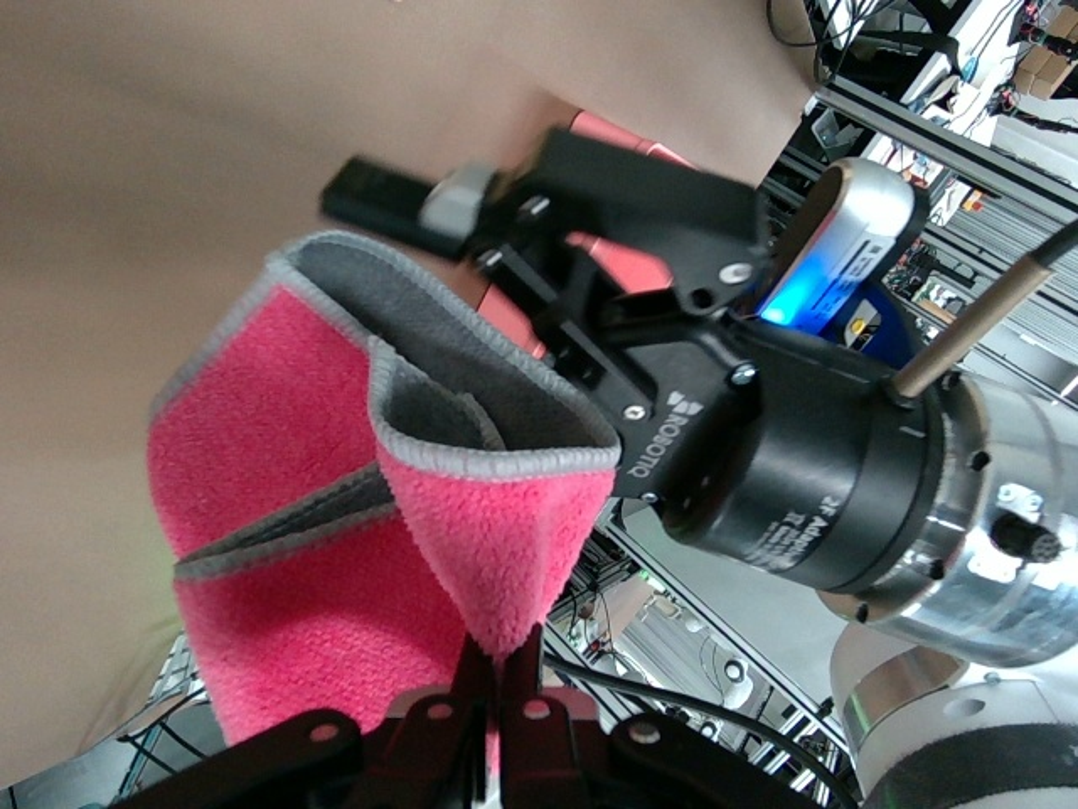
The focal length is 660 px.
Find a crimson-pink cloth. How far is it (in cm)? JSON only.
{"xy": [334, 420], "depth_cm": 17.6}
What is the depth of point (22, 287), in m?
0.409
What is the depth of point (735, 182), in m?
0.184
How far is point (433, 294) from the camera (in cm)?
17.2
